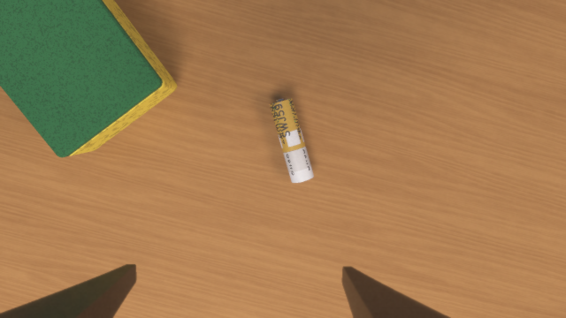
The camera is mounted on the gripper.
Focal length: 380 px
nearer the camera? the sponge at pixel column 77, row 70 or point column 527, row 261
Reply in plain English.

Between the sponge at pixel column 77, row 70 and point column 527, row 261, the lens is nearest to the sponge at pixel column 77, row 70.

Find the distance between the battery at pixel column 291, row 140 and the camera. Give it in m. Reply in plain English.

The distance from the camera to the battery at pixel column 291, row 140 comes out to 0.226 meters.

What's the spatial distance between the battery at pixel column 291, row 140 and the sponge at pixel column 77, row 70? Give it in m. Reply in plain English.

The sponge at pixel column 77, row 70 lies at a distance from the battery at pixel column 291, row 140 of about 0.120 meters.

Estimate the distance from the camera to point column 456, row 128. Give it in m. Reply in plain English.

The distance from the camera to point column 456, row 128 is 0.241 meters.

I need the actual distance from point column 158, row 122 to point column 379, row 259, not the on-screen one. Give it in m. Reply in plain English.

Between point column 158, row 122 and point column 379, row 259, the distance is 0.167 meters.

